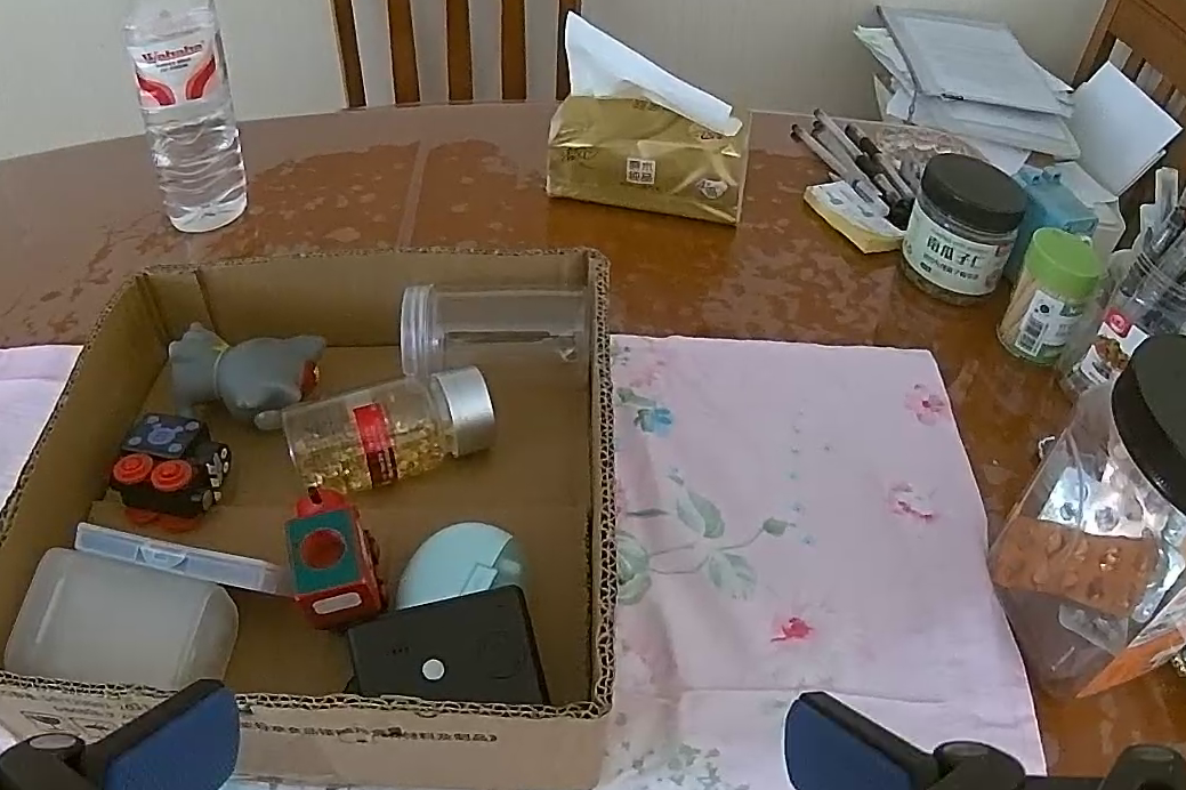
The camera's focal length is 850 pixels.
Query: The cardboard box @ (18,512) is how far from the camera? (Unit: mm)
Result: 321 mm.
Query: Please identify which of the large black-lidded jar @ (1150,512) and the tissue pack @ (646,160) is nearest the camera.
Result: The large black-lidded jar.
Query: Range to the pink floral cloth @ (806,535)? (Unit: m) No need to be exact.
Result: 0.39 m.
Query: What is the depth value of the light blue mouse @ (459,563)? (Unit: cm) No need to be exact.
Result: 33 cm.
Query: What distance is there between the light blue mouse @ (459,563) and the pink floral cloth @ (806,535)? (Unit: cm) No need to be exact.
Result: 17 cm.
